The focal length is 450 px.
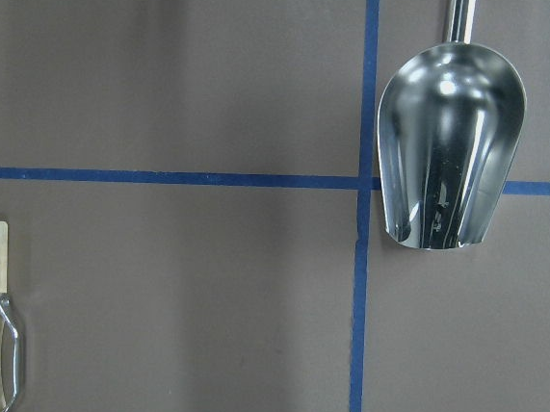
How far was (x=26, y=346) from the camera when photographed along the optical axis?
1.261 ft

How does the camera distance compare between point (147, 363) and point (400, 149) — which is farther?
point (147, 363)

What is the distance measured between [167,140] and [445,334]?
27.1 cm

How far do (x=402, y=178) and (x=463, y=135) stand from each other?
0.051m

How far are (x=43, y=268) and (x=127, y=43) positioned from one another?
204 millimetres

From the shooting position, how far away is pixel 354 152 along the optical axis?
0.352 m

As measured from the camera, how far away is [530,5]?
335 mm

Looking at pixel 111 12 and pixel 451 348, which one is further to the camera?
pixel 111 12

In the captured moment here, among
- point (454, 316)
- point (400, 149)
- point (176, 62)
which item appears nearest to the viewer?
point (400, 149)

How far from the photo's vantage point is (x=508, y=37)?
337 millimetres

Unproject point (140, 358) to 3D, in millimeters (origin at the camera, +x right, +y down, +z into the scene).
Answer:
(-113, 128, 374)

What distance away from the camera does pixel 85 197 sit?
377mm

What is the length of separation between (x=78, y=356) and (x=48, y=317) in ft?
0.140

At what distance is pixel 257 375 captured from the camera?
0.363 meters

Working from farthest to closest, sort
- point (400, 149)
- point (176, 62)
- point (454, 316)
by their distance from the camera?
point (176, 62)
point (454, 316)
point (400, 149)

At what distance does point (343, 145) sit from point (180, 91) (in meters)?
0.141

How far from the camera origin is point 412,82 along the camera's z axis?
0.314 m

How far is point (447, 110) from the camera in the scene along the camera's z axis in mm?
310

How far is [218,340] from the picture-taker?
14.42 inches

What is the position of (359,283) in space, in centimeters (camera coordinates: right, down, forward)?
(6.7, 6.1, 35.3)

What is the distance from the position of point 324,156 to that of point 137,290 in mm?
191

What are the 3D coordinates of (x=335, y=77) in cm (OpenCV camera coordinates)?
(4.8, -10.2, 35.3)
